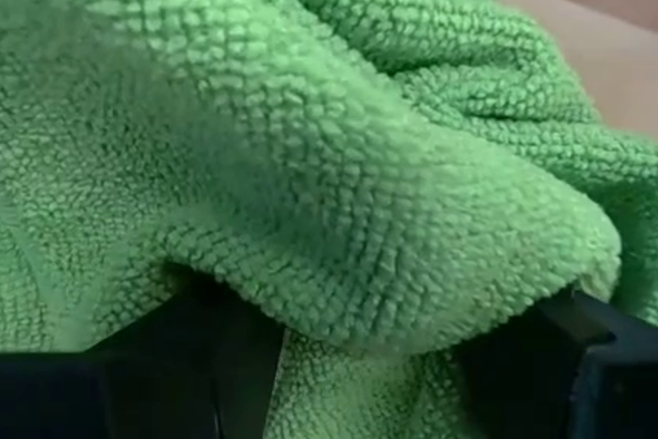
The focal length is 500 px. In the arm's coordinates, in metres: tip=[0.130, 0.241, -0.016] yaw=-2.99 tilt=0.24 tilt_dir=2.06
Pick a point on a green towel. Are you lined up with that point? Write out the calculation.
Green towel: at (204, 76)
Going straight down, the gripper lands at: (370, 245)
Gap right in the picture: about -0.027 m
Gap up in the picture: about 0.050 m
Picture right, in the arm's axes = (cos(yaw), sin(yaw)) = (cos(-2.99), sin(-2.99)) = (-0.989, -0.151)
Picture up, in the arm's axes = (-sin(yaw), cos(yaw)) = (0.151, -0.989)
Move = gap right * picture right + gap up * picture up = -0.027 * (-0.989, -0.151) + 0.050 * (0.151, -0.989) = (0.034, -0.045) m
New position = tip + move = (0.130, 0.241) + (0.034, -0.045) = (0.164, 0.196) m
Length of the move = sqrt(0.034^2 + (-0.045)^2) = 0.056 m
Lined up (within 0.02 m)? 0.056 >= 0.02, so no
